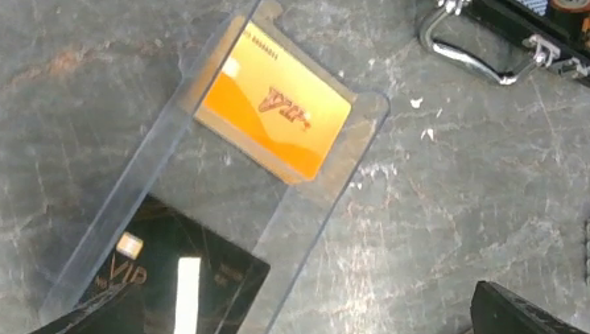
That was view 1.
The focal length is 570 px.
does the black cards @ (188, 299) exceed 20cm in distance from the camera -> Yes.
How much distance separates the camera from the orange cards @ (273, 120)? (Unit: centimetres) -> 32.7cm.
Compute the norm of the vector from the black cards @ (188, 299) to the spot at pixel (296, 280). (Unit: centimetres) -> About 9.1cm apart.
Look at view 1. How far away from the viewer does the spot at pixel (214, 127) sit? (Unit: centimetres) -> The spot at pixel (214, 127) sits about 32.3cm away.
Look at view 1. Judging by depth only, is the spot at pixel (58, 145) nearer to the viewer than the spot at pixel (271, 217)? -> Yes.
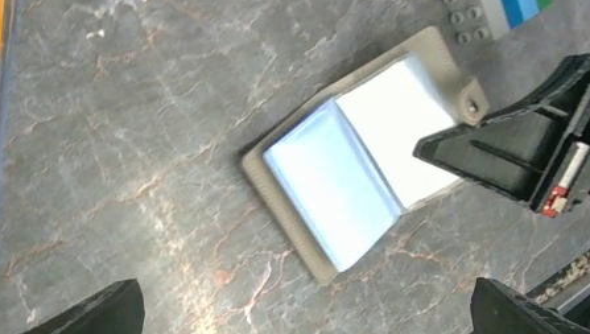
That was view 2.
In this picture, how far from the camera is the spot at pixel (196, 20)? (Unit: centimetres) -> I'd say 33.9cm.
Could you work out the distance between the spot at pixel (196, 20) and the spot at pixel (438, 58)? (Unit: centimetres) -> approx 15.3cm
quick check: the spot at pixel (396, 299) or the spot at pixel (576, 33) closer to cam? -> Going with the spot at pixel (396, 299).
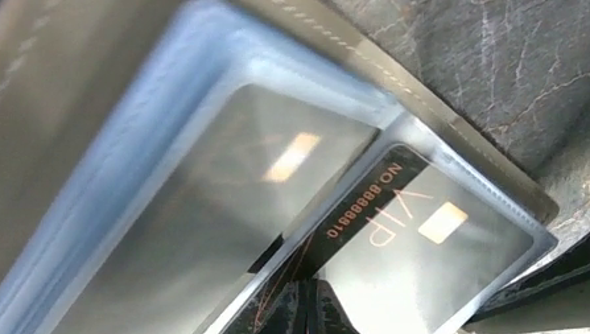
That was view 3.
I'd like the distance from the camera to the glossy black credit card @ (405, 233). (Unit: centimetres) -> Close to 14.7cm.
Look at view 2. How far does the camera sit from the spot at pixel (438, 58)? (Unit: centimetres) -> Roughly 37.1cm from the viewpoint.
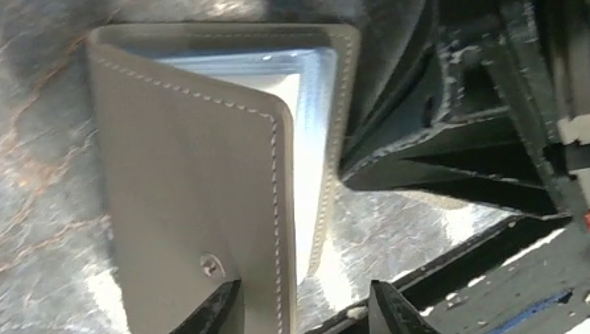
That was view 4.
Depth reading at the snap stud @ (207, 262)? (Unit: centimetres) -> Maybe 15.6cm.
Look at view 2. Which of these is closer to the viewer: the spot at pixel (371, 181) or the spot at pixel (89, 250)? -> That would be the spot at pixel (89, 250).
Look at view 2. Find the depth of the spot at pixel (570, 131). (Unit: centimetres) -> Roughly 34.4cm from the viewpoint.
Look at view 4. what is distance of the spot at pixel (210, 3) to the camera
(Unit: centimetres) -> Maybe 17.3cm.
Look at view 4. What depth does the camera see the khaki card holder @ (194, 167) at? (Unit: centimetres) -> 14.6cm or so.
